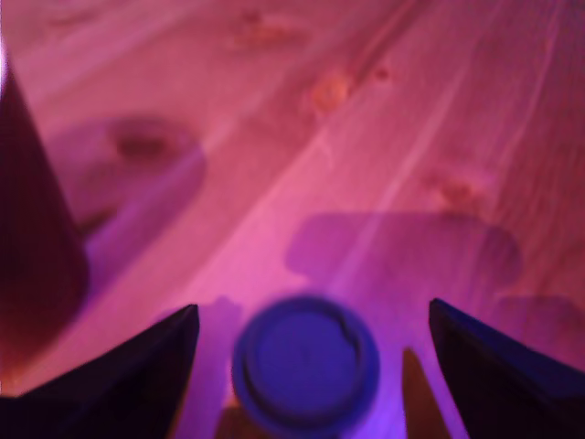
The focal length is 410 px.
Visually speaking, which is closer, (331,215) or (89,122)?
(331,215)

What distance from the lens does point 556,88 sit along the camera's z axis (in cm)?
25.4

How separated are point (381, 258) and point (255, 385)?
89 millimetres

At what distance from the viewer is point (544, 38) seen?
0.30 meters

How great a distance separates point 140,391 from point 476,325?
0.274 ft

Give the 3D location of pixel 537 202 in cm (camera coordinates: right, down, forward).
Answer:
(11.1, -1.0, 19.0)

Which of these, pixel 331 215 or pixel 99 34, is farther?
pixel 99 34

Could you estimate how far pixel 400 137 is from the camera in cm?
21.7

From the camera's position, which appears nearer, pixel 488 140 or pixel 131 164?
pixel 131 164

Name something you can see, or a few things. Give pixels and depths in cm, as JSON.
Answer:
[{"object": "cup", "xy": [31, 255], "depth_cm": 11.3}]

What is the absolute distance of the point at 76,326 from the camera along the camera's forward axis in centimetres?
14.1

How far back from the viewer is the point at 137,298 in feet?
0.49

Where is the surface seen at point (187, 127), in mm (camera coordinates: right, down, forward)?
(-56, -50, 214)

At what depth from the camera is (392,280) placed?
160mm

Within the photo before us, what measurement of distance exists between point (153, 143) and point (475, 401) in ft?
0.57

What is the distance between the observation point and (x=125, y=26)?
0.28m

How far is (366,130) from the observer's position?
21.9 cm

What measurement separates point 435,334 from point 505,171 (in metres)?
0.12
